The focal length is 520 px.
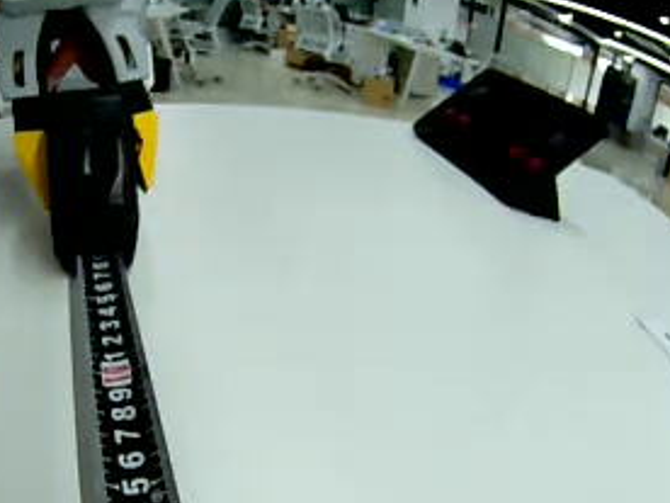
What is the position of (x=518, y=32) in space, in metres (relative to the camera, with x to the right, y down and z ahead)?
(2.277, -2.563, 5.367)

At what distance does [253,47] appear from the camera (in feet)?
16.706

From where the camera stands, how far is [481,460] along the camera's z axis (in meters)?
0.194

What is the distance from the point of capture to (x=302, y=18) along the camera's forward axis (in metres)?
5.048

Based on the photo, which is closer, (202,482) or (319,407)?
(202,482)

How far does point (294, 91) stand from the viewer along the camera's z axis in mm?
4146

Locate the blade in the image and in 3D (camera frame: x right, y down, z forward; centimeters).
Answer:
[129,477], at (-6.0, 6.8, 13.5)

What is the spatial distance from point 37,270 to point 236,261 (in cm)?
11.0

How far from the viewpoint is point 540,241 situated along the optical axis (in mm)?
427

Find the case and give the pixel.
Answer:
[88,193]

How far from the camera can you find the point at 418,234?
36.8 cm

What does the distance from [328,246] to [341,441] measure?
6.07 inches

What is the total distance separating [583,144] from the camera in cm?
47.5

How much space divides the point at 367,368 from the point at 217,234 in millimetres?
134

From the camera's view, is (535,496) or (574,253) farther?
(574,253)

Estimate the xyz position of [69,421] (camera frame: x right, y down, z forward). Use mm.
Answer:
(-96, 61, 161)

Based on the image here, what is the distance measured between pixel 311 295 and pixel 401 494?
0.402ft

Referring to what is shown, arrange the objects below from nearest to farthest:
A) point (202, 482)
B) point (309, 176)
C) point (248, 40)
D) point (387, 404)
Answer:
point (202, 482), point (387, 404), point (309, 176), point (248, 40)

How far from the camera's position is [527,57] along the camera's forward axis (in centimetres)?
540.0
